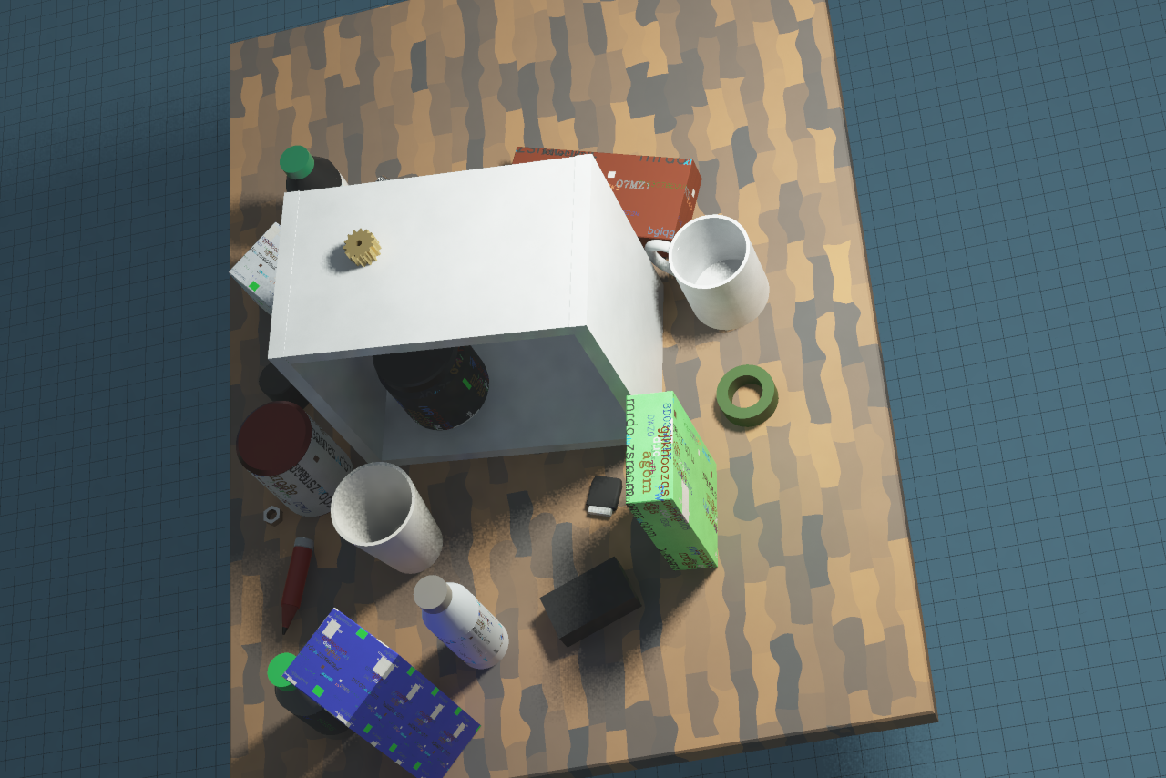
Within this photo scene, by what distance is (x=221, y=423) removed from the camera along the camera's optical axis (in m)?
3.125

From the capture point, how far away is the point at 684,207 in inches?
79.48

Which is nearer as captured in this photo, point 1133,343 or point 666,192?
point 666,192

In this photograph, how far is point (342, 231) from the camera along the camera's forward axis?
185.2 cm

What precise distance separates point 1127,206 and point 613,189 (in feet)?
3.535

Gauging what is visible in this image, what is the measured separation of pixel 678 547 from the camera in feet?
6.062

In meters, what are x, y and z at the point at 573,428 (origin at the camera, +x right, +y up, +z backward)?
(-0.009, -0.036, -1.970)

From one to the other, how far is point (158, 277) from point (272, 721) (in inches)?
56.94

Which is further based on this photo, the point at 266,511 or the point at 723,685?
the point at 266,511

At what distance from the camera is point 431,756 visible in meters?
1.842

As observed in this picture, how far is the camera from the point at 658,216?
6.596ft

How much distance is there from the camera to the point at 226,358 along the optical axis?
317.0 centimetres

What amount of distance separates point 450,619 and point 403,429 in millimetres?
263

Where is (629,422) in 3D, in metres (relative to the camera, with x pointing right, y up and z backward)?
(0.038, -0.028, -1.789)

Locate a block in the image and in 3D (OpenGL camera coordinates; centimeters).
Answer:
(590, 601), at (0.7, -18.5, -188.2)

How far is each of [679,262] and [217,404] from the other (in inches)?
52.81

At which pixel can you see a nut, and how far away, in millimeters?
(270, 512), 2036 millimeters

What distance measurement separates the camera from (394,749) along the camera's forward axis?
178.4cm

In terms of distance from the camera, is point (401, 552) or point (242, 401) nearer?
point (401, 552)
